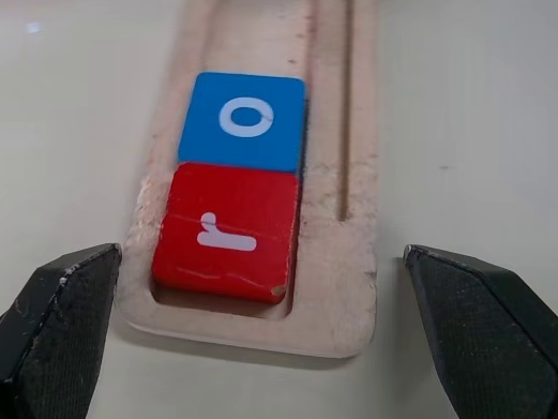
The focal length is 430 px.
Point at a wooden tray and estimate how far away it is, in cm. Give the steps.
Pixel: (332, 141)
Edges: (147, 162), (376, 164)
Span in pixels = sqrt((376 - 147)^2 + (164 - 162)^2) = 229 px
Real span: about 5.9 cm
Depth = focal length * real span / span in pixels = 430 * 5.9 / 229 = 11.1 cm
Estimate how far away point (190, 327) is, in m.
0.093
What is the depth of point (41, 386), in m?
0.064
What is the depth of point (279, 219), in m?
0.095
